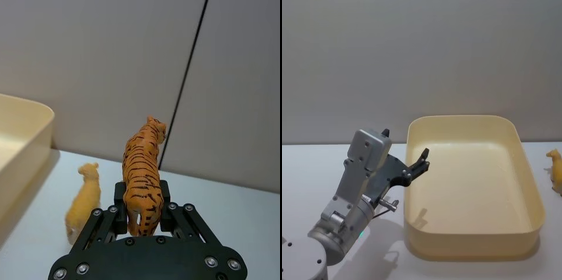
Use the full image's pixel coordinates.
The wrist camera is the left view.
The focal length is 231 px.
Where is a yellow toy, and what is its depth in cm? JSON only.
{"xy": [84, 201], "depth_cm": 24.4}
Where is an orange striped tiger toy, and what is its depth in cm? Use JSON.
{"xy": [145, 164], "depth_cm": 16.5}
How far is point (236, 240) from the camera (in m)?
0.31
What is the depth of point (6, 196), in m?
0.25
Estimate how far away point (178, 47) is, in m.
0.32
